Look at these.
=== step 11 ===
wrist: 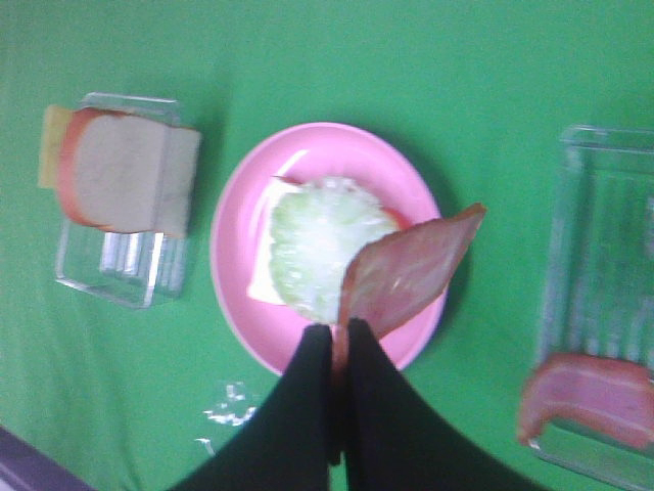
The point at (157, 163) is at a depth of 0.44 meters.
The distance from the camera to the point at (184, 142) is 0.47 meters.
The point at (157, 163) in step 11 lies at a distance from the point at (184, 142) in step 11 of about 0.03 meters.
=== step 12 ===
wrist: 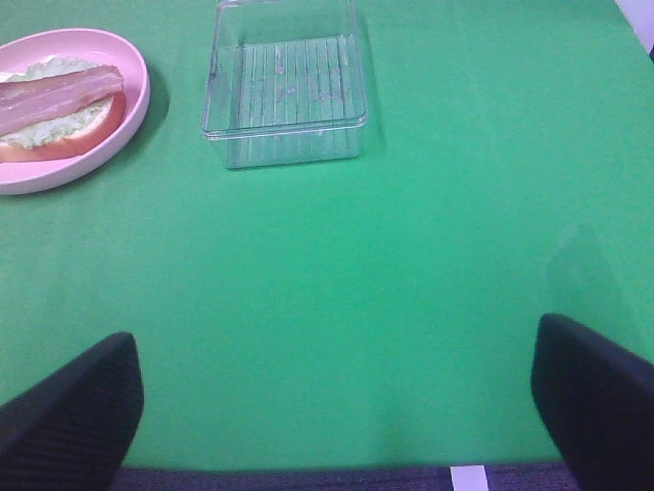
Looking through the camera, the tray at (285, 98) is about 0.48 meters away.
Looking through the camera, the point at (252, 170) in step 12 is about 0.43 meters away.
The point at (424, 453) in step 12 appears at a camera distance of 0.30 meters.
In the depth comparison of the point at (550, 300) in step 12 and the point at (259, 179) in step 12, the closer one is the point at (550, 300) in step 12.
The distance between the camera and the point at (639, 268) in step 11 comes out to 0.33 meters.
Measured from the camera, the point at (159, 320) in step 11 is 0.51 meters away.
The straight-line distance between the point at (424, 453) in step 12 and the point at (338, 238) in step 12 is 0.16 meters.
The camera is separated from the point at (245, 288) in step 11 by 0.44 meters.
